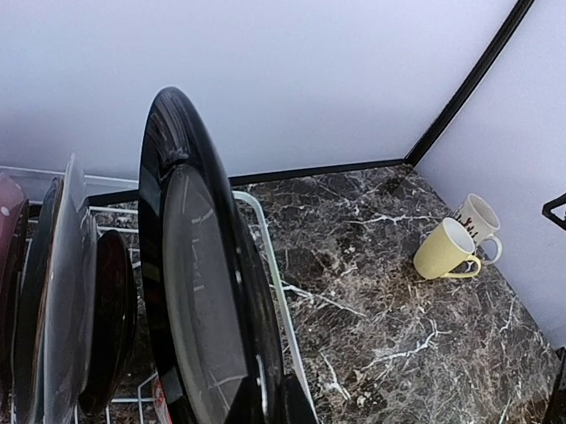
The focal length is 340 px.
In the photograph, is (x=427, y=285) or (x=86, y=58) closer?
(x=86, y=58)

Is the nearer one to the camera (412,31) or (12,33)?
(12,33)

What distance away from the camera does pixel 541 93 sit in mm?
669

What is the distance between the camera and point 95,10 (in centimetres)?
25.0

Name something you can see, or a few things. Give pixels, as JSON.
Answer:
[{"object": "black plate", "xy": [202, 295]}]

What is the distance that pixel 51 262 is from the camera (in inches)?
5.04

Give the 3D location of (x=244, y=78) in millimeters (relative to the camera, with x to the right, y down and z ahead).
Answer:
(-50, -176, 429)

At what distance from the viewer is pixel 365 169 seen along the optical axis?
0.777 metres

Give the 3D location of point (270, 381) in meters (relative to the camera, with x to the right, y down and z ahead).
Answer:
(-0.002, 0.038, 0.071)

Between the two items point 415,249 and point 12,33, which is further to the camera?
point 415,249

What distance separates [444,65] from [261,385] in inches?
32.00

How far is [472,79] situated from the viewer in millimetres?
788

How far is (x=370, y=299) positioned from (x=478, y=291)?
13.06 inches

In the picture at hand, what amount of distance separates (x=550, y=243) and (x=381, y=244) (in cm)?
53.2

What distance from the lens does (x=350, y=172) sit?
738 mm

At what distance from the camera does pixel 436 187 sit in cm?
95.7

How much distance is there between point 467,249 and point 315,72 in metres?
0.407

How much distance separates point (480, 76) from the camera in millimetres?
775
